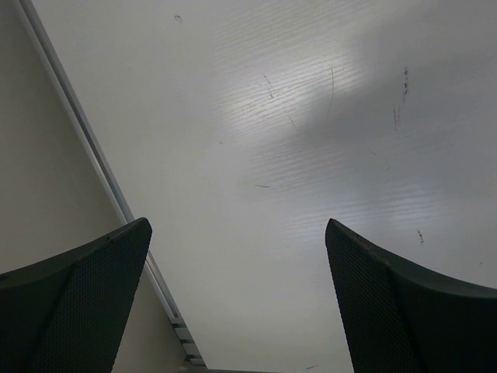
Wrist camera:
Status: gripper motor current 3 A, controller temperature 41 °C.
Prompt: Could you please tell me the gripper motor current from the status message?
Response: 3 A

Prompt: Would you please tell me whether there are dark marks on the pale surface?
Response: Yes, there are.

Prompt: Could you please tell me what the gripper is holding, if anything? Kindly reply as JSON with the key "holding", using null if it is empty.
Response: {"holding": null}

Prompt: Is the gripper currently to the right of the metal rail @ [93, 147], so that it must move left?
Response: Yep.

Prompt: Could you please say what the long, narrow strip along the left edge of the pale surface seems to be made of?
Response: It seems to be made of metal.

